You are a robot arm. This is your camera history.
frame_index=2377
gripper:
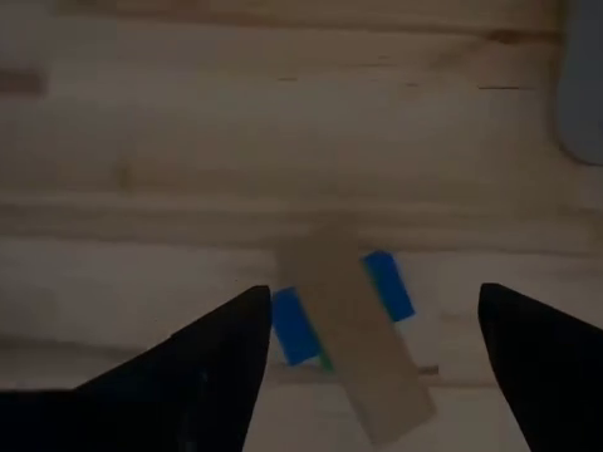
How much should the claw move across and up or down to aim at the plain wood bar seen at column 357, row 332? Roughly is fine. 4 millimeters to the left and 26 millimeters down
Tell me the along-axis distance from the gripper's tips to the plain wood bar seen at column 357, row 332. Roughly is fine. 25 millimeters
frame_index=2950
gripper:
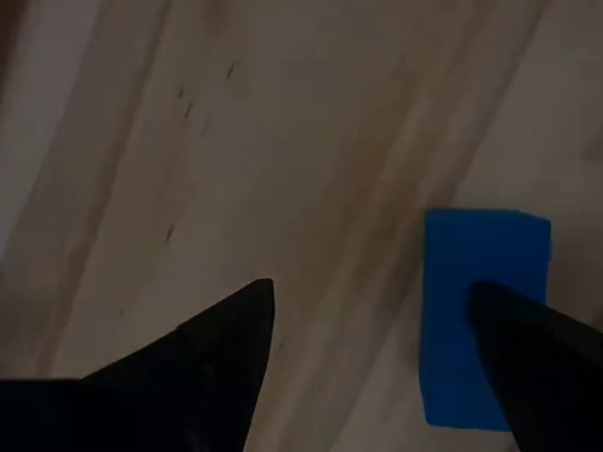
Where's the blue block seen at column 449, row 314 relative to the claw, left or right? right
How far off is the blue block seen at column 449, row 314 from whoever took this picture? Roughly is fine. 110 millimeters
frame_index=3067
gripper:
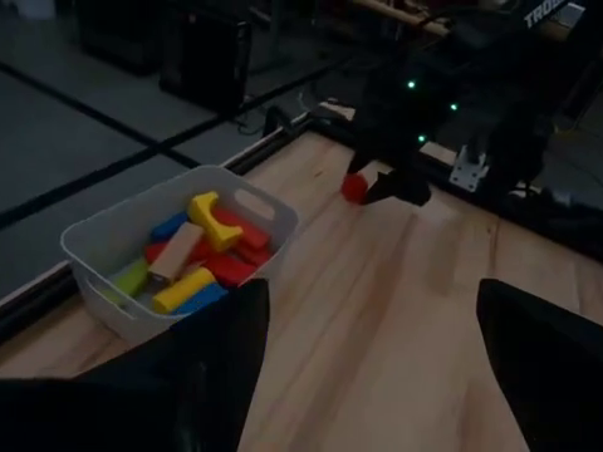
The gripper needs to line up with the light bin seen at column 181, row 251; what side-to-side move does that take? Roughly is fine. 172 millimeters to the left
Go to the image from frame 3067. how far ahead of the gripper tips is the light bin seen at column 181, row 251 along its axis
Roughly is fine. 279 millimeters
